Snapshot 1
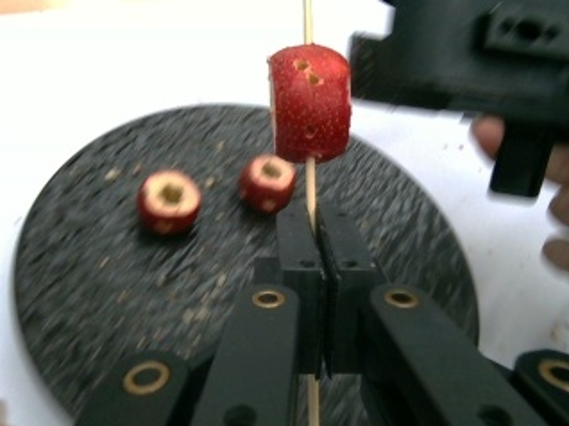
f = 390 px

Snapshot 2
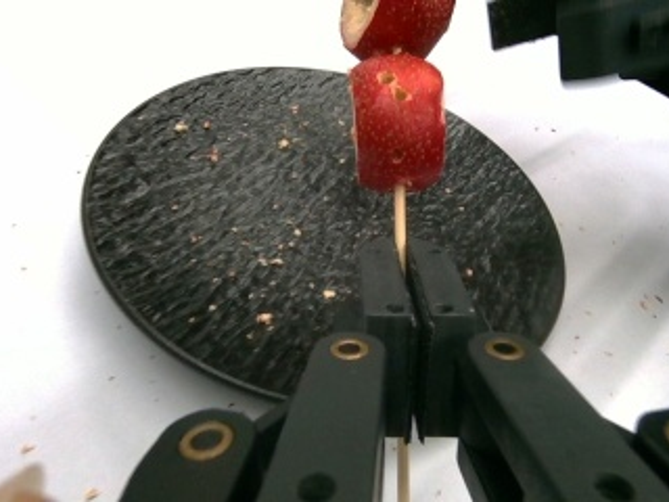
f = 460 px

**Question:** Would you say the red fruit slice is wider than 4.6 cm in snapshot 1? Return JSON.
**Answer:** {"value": false}

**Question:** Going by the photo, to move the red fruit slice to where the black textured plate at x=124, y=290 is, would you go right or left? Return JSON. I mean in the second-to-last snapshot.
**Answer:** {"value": "left"}

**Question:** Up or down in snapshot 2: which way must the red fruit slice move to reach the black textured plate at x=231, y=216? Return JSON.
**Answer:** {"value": "down"}

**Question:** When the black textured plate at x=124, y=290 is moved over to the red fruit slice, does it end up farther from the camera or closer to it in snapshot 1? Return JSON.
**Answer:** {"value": "closer"}

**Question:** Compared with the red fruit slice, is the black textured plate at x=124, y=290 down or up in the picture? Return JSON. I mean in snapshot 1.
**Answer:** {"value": "down"}

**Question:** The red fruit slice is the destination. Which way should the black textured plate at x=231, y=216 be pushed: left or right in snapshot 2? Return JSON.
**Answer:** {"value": "right"}

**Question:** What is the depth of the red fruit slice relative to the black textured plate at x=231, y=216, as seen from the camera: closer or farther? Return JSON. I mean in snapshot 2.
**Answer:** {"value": "closer"}

